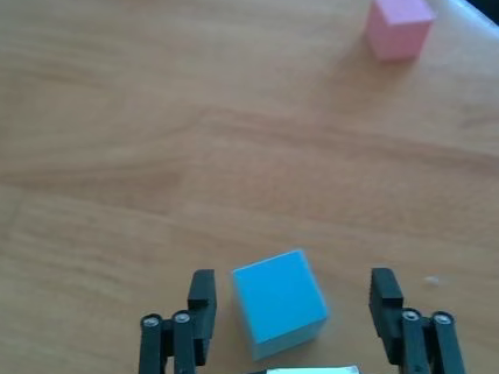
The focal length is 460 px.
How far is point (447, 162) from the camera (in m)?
0.253
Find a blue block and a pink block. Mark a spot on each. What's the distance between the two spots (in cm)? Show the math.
Blue block: pixel (280, 301), depth ≈ 17.5 cm
Pink block: pixel (400, 22), depth ≈ 27.5 cm
Gap in the image plane ≈ 15.7 cm
Depth gap = 27.5 − 17.5 = 10.0 cm
Straight-line distance = √(gap in the image plane² + depth gap²) = √(15.7² + 10.0²) = 18.6 cm
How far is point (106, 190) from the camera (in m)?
0.236
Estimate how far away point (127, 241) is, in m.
0.220
